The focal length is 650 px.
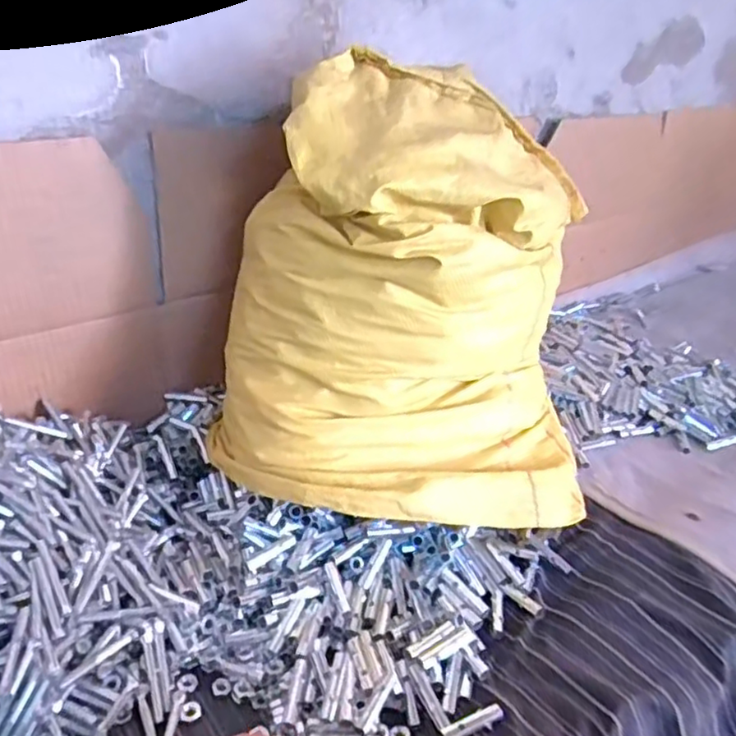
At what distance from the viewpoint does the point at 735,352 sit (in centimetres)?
97.1

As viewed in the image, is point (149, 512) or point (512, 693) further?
point (149, 512)

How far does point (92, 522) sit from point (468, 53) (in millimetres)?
594

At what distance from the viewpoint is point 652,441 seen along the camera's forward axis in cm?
75.2

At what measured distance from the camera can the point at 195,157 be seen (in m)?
0.581

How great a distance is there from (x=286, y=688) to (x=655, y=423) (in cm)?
54.3

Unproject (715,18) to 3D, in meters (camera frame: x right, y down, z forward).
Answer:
(0.491, -0.494, 0.925)

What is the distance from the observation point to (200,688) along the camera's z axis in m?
0.445

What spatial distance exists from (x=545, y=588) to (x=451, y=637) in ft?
0.391

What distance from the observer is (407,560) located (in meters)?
0.552

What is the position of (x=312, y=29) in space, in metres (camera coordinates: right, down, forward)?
(-0.051, -0.308, 0.594)

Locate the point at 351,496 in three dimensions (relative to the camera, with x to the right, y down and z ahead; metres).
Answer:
(-0.013, 0.103, 0.519)

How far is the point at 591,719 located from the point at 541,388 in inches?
11.73

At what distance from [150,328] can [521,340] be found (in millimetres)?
351

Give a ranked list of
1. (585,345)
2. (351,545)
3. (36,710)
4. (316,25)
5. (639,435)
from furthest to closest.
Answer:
(585,345) > (639,435) > (316,25) > (351,545) > (36,710)

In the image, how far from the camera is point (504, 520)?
1.828 feet

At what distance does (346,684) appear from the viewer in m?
0.428

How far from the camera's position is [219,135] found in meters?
0.585

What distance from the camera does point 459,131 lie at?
0.496 meters

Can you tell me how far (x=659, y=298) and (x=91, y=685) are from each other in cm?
99.6

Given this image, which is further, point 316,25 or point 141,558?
point 316,25

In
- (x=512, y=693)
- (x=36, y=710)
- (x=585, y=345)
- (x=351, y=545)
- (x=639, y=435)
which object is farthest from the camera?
(x=585, y=345)

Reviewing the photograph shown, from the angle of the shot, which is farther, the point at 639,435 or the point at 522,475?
the point at 639,435
